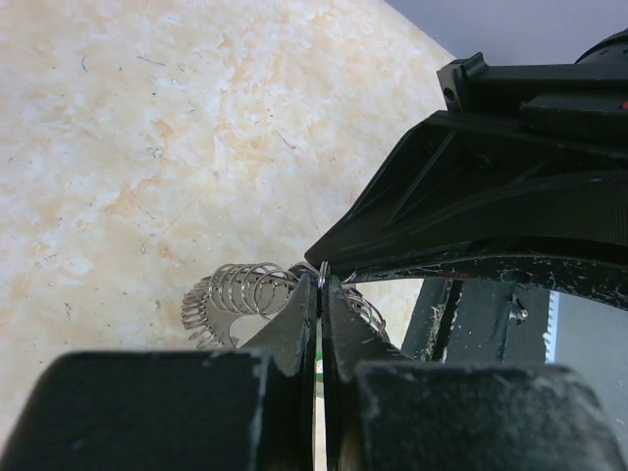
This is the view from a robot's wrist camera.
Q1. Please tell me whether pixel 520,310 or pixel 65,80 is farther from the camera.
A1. Pixel 520,310.

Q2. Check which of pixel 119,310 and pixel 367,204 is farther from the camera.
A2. Pixel 119,310.

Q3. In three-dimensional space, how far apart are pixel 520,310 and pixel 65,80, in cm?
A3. 47.6cm.

